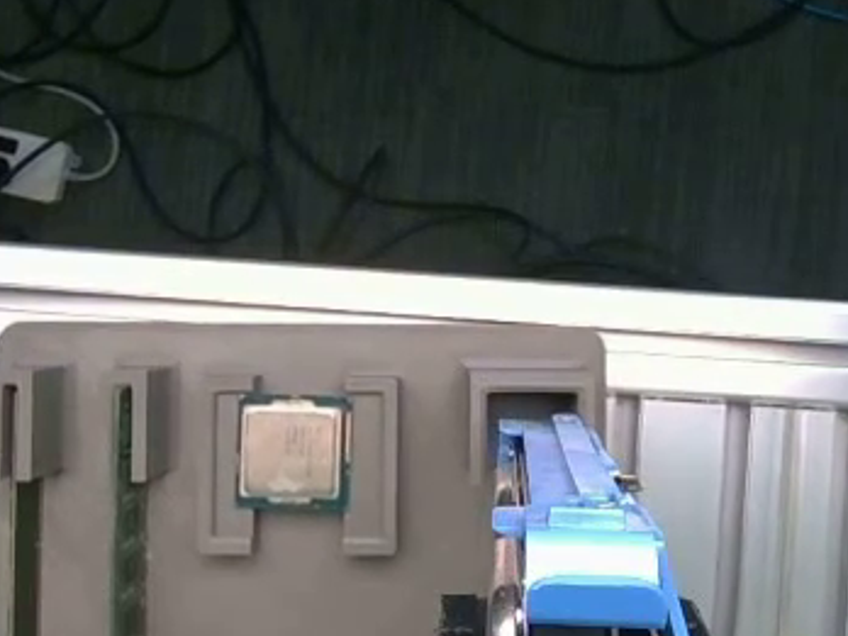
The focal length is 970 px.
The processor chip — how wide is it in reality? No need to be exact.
3 centimeters
